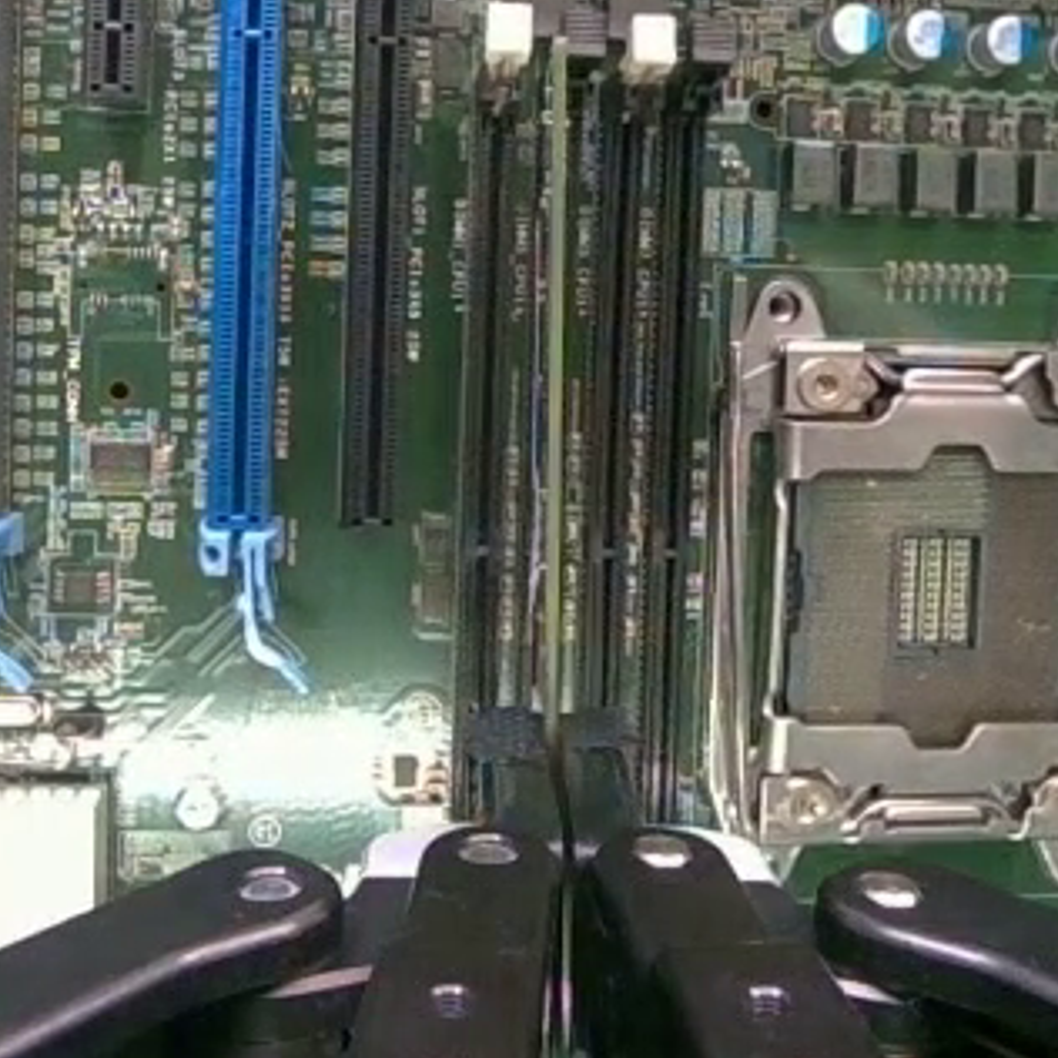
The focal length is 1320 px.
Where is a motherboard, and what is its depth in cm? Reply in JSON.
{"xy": [92, 631], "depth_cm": 21.0}
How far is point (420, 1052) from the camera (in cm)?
7.9
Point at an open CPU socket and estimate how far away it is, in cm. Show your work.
Location: (932, 574)
Endpoints: (934, 839), (955, 344)
Size in the image = √((955 − 934)² + (839 − 344)²) = 495 px
True size ≈ 8.4 cm
Distance from the camera = focal length × true size ÷ size in the image = 1320 × 8.4 ÷ 495 = 22.4 cm
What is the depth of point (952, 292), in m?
0.223
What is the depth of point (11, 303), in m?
0.205
